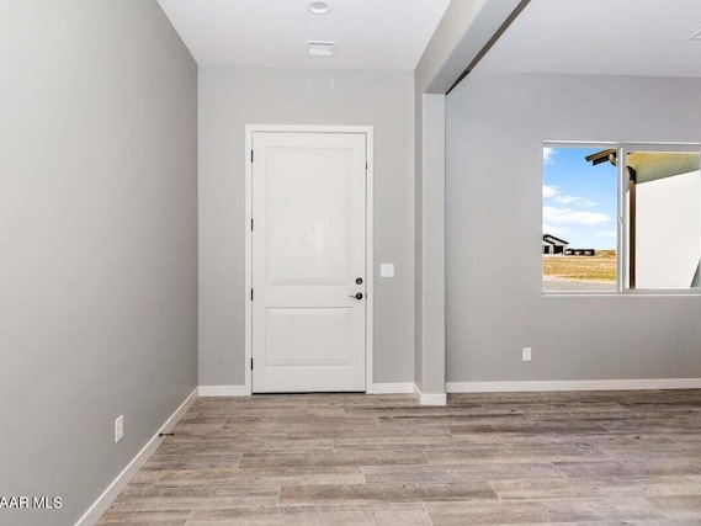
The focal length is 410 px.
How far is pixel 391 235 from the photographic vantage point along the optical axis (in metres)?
3.65

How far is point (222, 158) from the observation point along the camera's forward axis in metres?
3.52

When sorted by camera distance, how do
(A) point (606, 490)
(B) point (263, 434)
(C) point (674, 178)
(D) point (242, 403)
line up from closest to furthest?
(A) point (606, 490)
(B) point (263, 434)
(D) point (242, 403)
(C) point (674, 178)

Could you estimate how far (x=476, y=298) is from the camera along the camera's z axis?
12.3ft

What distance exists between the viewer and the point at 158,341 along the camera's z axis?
262 cm

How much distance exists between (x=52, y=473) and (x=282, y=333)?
212 cm

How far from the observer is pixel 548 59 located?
351 cm

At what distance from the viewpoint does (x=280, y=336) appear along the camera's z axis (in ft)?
11.8

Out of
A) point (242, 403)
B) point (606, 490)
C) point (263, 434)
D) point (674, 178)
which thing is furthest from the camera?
point (674, 178)

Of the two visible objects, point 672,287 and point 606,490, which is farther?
point 672,287

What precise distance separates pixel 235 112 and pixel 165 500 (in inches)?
114

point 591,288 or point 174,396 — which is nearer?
point 174,396

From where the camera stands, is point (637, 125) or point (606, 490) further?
point (637, 125)

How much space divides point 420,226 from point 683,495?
2250 millimetres

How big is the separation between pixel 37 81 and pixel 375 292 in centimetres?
272

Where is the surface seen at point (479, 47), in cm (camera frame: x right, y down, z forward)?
(80, -133, 260)

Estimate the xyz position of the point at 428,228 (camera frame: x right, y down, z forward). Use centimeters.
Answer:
(62, -28, 337)

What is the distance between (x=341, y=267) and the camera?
11.9 feet

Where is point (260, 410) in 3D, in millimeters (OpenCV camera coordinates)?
(-708, 1160, 3221)

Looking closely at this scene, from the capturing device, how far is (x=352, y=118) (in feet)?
11.8

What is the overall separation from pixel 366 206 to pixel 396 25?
1376mm

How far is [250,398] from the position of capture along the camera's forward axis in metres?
3.49

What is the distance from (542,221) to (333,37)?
94.3 inches
